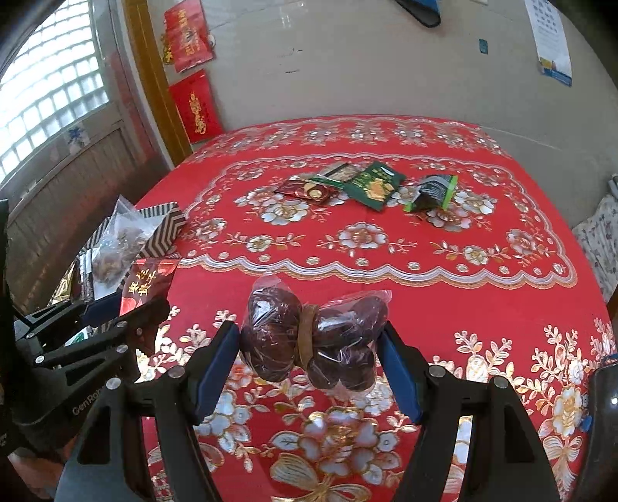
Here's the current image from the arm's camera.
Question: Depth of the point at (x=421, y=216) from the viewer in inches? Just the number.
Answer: 9.8

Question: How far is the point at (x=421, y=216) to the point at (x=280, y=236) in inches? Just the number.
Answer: 6.5

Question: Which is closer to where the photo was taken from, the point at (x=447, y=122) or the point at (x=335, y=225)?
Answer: point at (x=335, y=225)

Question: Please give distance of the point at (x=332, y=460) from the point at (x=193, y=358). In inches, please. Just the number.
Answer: 4.4

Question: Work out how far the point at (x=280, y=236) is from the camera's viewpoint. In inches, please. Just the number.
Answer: 10.4

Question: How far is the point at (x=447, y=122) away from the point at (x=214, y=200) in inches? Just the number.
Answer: 24.4

